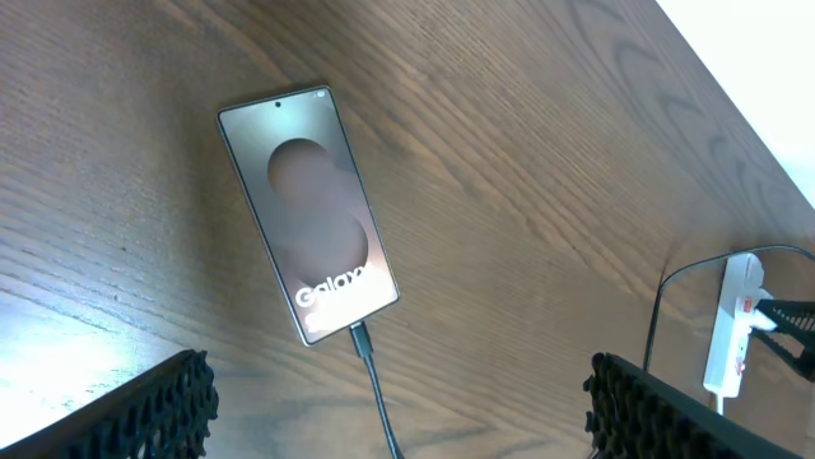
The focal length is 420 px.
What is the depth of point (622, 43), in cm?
47.3
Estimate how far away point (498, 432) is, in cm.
37.8
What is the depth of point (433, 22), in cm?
33.7
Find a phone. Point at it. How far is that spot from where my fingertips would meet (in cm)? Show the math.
Where the fingertips would meet: pixel (407, 376), depth ≈ 9.5 cm
Phone: pixel (284, 133), depth ≈ 26.7 cm
Ahead = object depth - fingertip depth = 26.7 - 9.5 = 17.2 cm
Right of the fingertips ≈ -8.1 cm
Down from the fingertips ≈ -9.6 cm
Total distance = sqrt(ahead^2 + right^2 + down^2) = sqrt(17.2^2 + (-8.1)^2 + (-9.6)^2) = 21.3 cm
